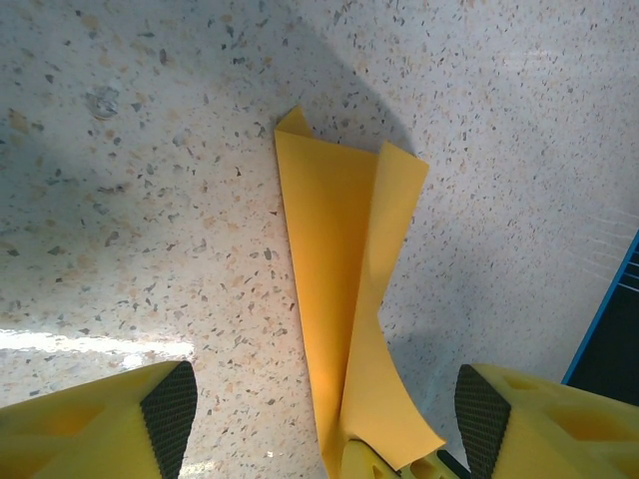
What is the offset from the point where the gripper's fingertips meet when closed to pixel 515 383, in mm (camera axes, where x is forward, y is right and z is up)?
(-17, 38, 5)

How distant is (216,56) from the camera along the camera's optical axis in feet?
0.365

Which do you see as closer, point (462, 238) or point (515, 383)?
point (515, 383)

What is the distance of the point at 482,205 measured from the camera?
237mm

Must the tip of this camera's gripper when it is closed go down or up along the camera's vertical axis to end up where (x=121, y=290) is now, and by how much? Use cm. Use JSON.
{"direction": "up", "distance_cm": 1.9}

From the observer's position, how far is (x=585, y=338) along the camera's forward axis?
2.032 ft

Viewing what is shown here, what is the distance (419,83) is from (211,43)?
95 millimetres

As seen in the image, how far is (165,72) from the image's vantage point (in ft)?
0.343

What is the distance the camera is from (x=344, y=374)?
0.187 m

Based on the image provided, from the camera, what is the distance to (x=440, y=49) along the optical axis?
169 millimetres

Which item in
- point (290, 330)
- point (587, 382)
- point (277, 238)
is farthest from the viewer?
point (587, 382)

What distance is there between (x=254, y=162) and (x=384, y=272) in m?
0.089

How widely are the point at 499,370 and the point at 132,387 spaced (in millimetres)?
75

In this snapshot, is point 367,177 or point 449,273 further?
point 449,273

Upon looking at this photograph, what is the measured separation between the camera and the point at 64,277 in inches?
4.16

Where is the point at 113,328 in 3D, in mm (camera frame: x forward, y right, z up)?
(119, -64, -28)

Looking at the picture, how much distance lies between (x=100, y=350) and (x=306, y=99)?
105 millimetres

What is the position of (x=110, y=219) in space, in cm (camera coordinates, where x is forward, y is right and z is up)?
(10.8, -5.9, 0.6)

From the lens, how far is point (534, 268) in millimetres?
332

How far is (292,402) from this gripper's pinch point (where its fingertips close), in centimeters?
10.4

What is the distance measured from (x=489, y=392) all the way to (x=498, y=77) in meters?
0.182

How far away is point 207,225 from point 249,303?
38 mm

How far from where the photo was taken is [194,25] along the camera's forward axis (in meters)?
0.105

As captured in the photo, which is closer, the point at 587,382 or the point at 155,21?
the point at 155,21

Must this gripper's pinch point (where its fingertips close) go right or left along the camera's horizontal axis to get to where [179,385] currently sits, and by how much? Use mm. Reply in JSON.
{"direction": "left", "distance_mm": 32}

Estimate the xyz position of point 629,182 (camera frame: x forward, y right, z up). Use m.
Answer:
(0.430, 0.347, 0.064)

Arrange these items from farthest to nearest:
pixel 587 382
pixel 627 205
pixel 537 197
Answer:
pixel 587 382, pixel 627 205, pixel 537 197
